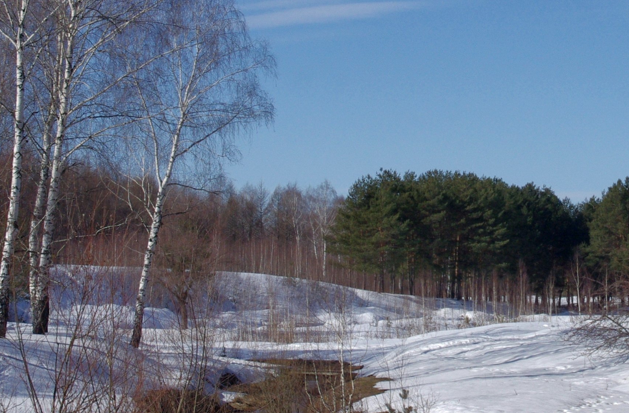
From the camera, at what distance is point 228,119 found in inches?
906

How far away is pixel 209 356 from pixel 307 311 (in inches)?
802

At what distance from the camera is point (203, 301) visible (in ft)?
78.4

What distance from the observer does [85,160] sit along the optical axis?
22613 mm

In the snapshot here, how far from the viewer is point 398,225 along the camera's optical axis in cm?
5984

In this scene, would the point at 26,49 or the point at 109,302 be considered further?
the point at 26,49

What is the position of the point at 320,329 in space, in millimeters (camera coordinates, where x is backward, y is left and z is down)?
(-34076, -288, 4162)

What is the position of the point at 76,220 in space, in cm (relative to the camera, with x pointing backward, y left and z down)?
(-2331, 523, 27)

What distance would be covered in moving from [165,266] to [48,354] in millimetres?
7641

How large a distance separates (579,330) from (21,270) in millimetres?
9735

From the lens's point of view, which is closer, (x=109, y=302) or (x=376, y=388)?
(x=109, y=302)

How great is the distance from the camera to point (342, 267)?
2578 inches

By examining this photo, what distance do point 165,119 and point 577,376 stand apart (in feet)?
36.6

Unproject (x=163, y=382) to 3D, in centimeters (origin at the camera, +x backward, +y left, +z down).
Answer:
(-1391, 197, 235)

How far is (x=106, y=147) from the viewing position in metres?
22.2

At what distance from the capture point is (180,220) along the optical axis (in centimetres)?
2988

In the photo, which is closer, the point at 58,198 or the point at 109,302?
the point at 109,302

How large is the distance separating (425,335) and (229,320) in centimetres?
732

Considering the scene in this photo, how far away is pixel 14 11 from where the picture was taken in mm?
19490

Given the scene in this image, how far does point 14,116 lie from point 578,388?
40.4 ft

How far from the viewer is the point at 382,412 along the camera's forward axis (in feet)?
62.6
